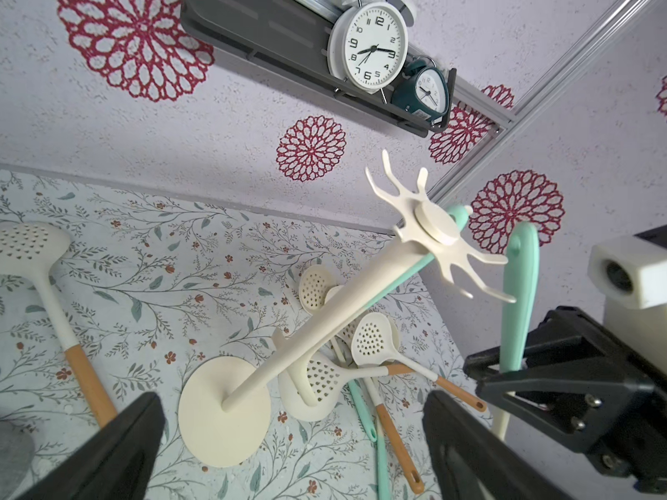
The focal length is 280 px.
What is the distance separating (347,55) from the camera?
39.8 centimetres

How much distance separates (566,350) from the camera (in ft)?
0.726

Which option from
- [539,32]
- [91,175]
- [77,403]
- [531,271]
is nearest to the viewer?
[531,271]

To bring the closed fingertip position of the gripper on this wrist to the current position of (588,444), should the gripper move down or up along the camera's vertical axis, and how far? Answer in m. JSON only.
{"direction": "down", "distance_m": 0.068}

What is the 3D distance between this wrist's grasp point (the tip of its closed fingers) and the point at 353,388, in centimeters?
48.7

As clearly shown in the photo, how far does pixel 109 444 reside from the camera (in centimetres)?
5.9

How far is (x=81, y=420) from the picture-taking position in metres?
0.310

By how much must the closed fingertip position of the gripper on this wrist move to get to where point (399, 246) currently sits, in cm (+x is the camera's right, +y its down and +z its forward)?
(4.7, -5.1, 6.6)

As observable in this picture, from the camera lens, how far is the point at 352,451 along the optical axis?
0.479 metres

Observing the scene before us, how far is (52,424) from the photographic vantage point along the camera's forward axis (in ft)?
0.962

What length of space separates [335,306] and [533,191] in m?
0.733

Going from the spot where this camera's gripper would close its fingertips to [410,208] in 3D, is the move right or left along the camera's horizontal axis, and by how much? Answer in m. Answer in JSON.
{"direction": "right", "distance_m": 0.052}

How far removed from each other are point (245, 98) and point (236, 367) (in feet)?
1.477

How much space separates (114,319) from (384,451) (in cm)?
49.0

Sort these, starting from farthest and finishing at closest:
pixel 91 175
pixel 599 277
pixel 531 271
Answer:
1. pixel 91 175
2. pixel 599 277
3. pixel 531 271

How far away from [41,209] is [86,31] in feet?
0.890

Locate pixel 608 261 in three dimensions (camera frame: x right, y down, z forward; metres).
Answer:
(0.163, 0.006, 0.189)

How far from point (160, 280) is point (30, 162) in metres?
0.319

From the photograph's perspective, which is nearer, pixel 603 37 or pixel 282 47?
pixel 282 47

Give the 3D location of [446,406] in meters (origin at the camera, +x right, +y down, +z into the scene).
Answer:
(0.033, 0.043, 0.088)

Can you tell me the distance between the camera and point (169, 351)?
0.404 m

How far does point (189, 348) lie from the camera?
0.422 metres

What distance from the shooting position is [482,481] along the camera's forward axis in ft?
0.252

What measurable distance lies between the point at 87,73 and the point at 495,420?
2.115 feet

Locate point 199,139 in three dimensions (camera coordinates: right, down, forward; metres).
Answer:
(-0.272, -0.207, 0.531)

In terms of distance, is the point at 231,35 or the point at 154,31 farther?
the point at 154,31

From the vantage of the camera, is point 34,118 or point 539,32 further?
point 539,32
